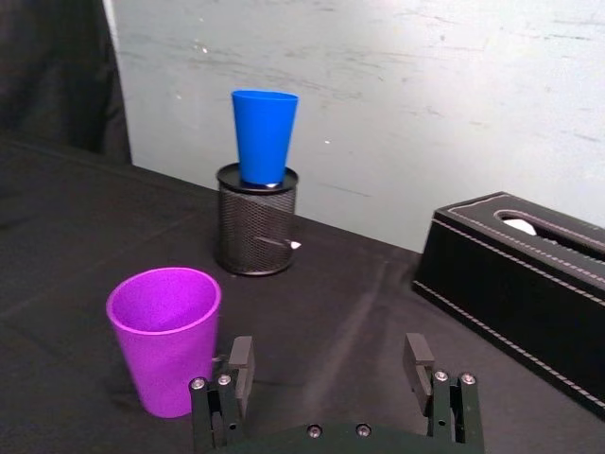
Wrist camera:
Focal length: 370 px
- farther target (point x=47, y=209, point x=108, y=95): point x=108, y=95
- point x=440, y=107 ↔ point x=87, y=63 distance: 0.833 m
- point x=202, y=258 depth from viewpoint: 0.410 m
- Distance (point x=389, y=50, point x=108, y=95): 0.743 m
- Euclidean point x=202, y=258–point x=47, y=209: 0.238 m
- range delta point x=87, y=63 minus point x=440, y=107: 0.264 m
- measured depth of point x=269, y=24: 0.732 m
